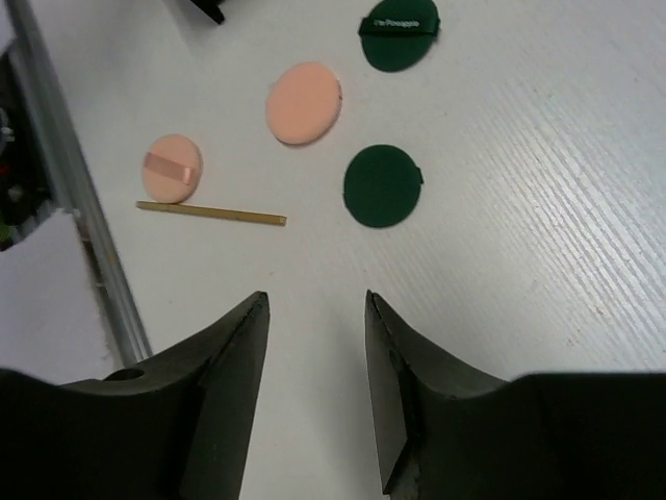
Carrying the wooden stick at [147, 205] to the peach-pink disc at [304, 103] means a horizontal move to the right in the frame.
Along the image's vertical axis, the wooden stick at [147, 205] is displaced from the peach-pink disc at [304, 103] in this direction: down.
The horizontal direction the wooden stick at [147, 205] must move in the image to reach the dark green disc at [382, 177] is right.
